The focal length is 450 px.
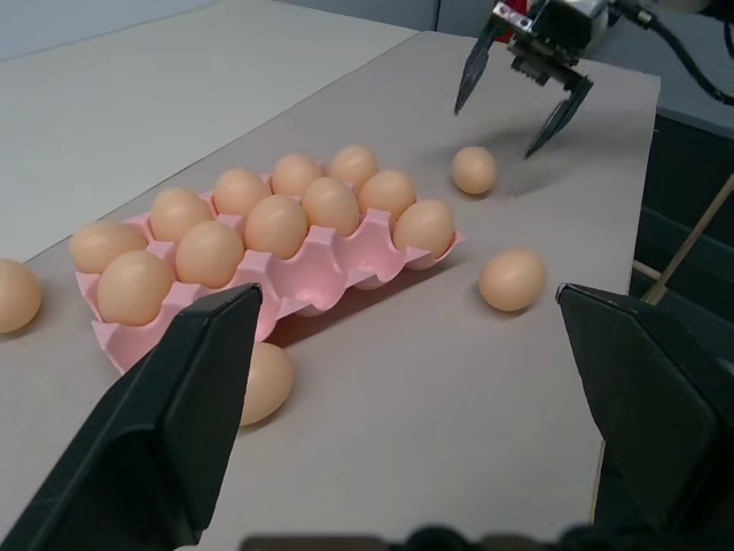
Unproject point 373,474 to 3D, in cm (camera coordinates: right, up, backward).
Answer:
(0.3, -9.2, -21.0)

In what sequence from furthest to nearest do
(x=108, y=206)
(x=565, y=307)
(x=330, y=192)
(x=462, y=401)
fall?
(x=108, y=206)
(x=330, y=192)
(x=462, y=401)
(x=565, y=307)

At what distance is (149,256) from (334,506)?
0.167 metres

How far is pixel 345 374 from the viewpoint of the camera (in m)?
0.252

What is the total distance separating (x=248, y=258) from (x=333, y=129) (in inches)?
10.33

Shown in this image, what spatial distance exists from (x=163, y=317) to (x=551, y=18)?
338mm

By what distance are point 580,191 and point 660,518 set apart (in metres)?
0.385

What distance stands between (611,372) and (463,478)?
149 mm

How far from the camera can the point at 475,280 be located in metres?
0.313

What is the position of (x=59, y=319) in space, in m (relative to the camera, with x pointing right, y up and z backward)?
(-0.187, -0.025, -0.272)

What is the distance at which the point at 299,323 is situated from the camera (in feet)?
0.924

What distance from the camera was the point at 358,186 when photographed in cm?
34.1

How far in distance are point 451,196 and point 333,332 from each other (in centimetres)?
18.0

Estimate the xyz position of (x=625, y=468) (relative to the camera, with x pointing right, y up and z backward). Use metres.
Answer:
(0.046, -0.034, -0.079)

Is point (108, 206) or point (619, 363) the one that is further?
point (108, 206)

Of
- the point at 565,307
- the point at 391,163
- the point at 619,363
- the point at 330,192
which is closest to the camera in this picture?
the point at 619,363

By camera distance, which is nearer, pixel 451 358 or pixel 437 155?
pixel 451 358

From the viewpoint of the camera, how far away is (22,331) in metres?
0.264

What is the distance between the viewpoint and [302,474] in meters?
0.209

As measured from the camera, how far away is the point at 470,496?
0.671 ft

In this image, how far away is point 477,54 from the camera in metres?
0.373

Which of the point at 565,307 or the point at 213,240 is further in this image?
the point at 213,240

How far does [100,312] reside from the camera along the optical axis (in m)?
0.246
